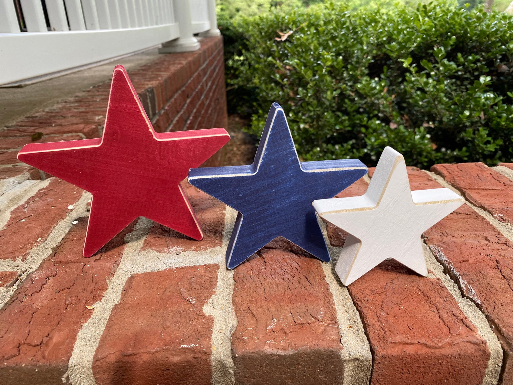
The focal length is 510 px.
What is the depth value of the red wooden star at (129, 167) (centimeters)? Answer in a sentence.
The red wooden star at (129, 167) is at a depth of 31.9 centimeters.
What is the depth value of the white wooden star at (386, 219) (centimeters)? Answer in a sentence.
The white wooden star at (386, 219) is at a depth of 30.1 centimeters.
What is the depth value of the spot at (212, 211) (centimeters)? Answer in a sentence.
The spot at (212, 211) is at a depth of 38.7 centimeters.
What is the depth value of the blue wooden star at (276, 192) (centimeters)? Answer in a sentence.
The blue wooden star at (276, 192) is at a depth of 31.0 centimeters.
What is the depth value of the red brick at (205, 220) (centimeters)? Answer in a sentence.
The red brick at (205, 220) is at a depth of 37.6 centimeters.
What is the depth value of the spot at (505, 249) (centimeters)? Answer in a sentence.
The spot at (505, 249) is at a depth of 33.3 centimeters.
